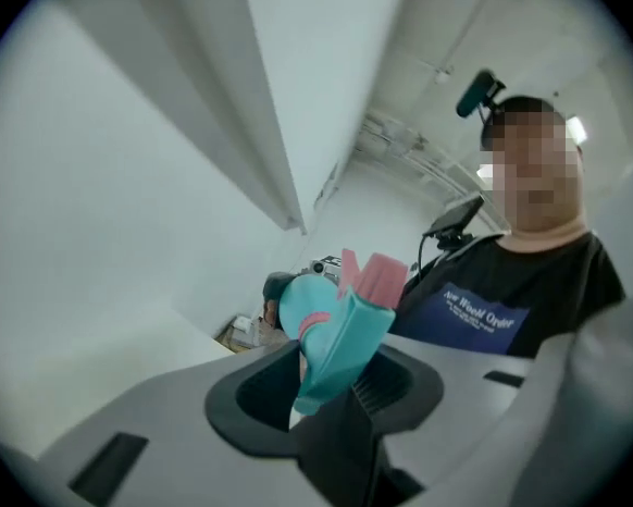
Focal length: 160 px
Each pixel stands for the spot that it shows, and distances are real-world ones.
Operator: The spot at column 416, row 122 from the spot at column 230, row 298, distance?
Robot: Best guess: 2.755 metres.
Operator: What distance is there between the spot at column 357, row 172 and the spot at column 225, row 335?
Robot: Looks like 2.768 metres.
Operator: Based on this photo, what's the distance between the spot at column 315, row 139 and the spot at column 287, row 197?
Robot: That's roughly 0.432 metres.
